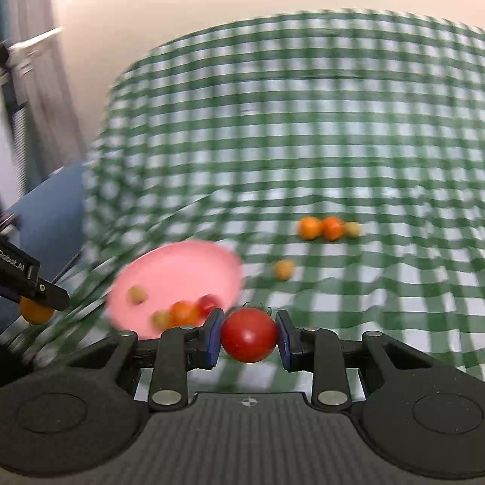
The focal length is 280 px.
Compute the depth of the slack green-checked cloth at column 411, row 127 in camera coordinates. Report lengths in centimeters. Somewhere near 52.9 centimeters.
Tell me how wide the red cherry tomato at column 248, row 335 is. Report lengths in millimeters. I'd say 25 millimeters.
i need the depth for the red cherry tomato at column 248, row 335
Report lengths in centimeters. It's roughly 12.0 centimeters from the lens.
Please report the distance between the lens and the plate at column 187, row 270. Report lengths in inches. About 16.7 inches from the camera.
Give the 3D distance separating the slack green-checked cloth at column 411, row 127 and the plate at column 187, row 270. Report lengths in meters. That's roughly 0.570 meters.
